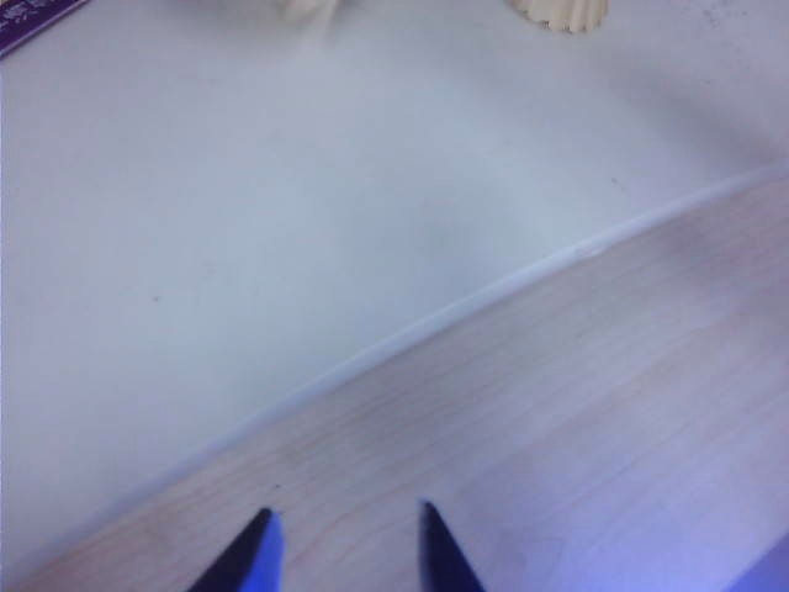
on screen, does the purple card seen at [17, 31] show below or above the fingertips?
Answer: In the picture, the purple card seen at [17, 31] is above the fingertips.
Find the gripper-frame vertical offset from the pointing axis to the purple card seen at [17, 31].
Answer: For the arm to point straight at the purple card seen at [17, 31], its up/down shift in the tool frame is 6.3 cm up.
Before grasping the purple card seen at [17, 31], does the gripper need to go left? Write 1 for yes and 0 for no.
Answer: 1
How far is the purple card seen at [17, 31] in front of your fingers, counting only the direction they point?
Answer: The purple card seen at [17, 31] is 21.3 cm ahead.
